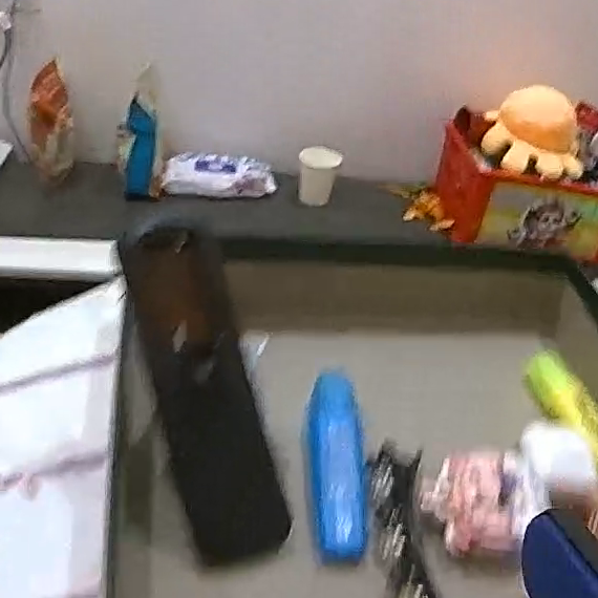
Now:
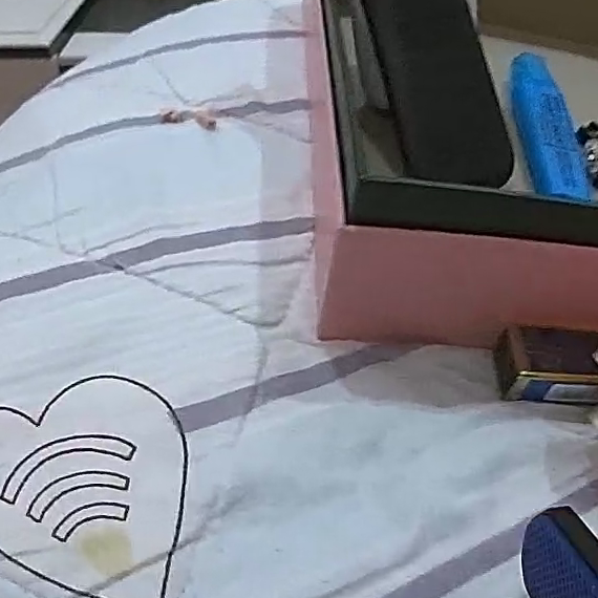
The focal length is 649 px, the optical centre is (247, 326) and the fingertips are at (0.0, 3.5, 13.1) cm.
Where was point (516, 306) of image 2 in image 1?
out of view
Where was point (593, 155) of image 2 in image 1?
[377, 489]
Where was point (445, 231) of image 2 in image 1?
out of view
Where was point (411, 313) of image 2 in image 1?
out of view
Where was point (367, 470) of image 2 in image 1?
out of view
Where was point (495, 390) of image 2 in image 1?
out of view
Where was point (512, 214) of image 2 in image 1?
out of view
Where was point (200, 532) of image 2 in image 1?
out of view
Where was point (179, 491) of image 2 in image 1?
out of view
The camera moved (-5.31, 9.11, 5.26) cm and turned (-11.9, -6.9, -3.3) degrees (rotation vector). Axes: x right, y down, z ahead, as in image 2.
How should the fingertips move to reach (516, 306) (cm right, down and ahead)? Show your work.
In image 1: out of view, so can't triangulate
Depth: about 17.7 cm
Right of the camera: about 7.8 cm
Down from the camera: about -0.6 cm
From the fingertips = (right, down, depth) - fingertips = (7.8, -0.6, 17.7) - (0.0, 3.5, 13.1) = (7.8, -4.1, 4.6) cm
Between the fingers? no
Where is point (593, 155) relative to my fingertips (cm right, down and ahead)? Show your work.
In image 1: (377, 489)
Lens distortion: too large to triangulate
Depth: about 23.7 cm
Right of the camera: about 14.5 cm
Down from the camera: about -7.2 cm
From the fingertips = (right, down, depth) - fingertips = (14.5, -7.2, 23.7) - (0.0, 3.5, 13.1) = (14.5, -10.7, 10.6) cm
Between the fingers? no
